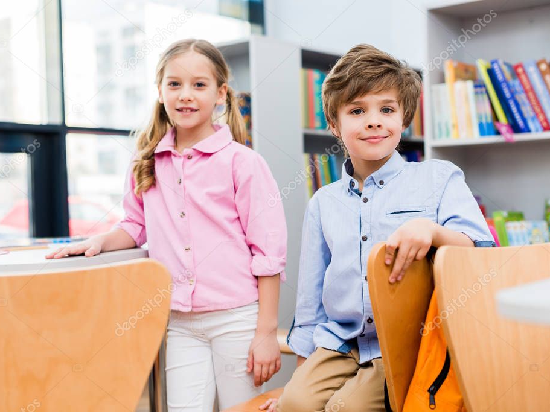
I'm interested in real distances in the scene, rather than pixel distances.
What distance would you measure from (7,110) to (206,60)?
4.43 ft

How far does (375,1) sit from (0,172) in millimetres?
2345

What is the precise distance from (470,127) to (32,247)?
1.76 meters

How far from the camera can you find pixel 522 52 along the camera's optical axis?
278 cm

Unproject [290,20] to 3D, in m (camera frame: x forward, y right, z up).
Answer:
(4.03, 0.10, 1.18)

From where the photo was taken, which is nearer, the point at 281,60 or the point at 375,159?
the point at 375,159

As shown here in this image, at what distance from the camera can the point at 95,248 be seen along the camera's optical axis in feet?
4.83

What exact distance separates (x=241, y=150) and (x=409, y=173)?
0.43 m

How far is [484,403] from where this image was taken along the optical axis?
0.98 metres

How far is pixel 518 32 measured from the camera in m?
2.77

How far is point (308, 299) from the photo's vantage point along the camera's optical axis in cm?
148

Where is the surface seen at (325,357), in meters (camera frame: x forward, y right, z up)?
(1.37, 0.11, -0.33)

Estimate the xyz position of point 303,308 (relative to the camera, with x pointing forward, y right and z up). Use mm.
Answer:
(1490, 67, -241)

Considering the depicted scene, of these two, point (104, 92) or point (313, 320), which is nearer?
point (313, 320)

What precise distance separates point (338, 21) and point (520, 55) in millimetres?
1354

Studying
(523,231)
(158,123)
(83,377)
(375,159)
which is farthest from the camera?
(523,231)

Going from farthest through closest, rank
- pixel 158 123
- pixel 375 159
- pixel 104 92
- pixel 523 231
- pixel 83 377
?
pixel 104 92 → pixel 523 231 → pixel 158 123 → pixel 375 159 → pixel 83 377

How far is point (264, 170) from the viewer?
1590mm

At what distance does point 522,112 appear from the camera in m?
2.48

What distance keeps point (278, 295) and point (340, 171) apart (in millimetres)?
1594

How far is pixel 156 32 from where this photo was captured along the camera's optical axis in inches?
128

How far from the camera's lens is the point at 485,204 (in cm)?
287
